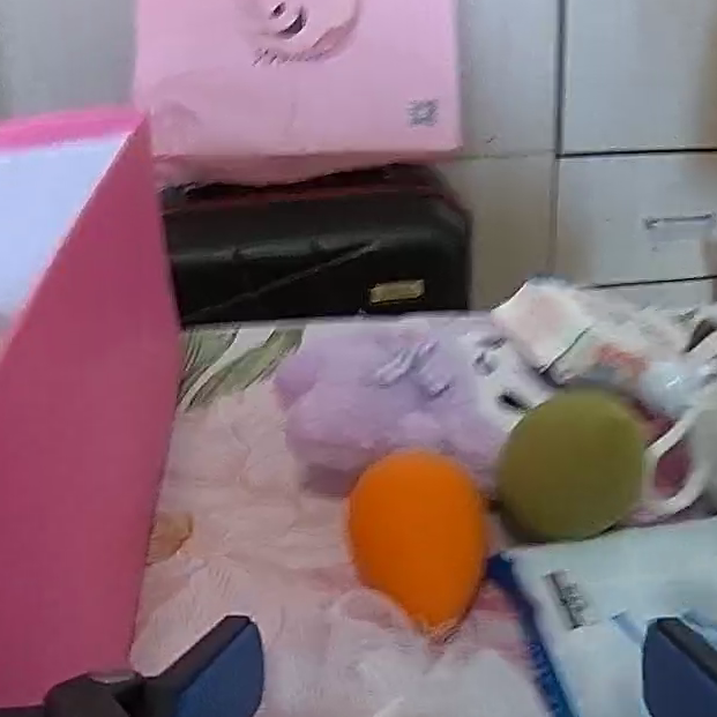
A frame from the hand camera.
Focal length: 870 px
- If objects are stored in an array ordered by image column, with index 0 at the left, which gets index 0: the olive-green ball near (575, 465) or the orange ball near (419, 535)?
a. the orange ball
b. the olive-green ball
- a
- If a curtain were drawn across the photo starting from the right edge, would the pink box near (21, 460) be hidden before the centre is?
a. yes
b. no
- b
- If you flipped this picture across its horizontal axis, on which side of the lilac plush near (373, 402) would the olive-green ball near (575, 465) be: right or left?
a. left
b. right
- b
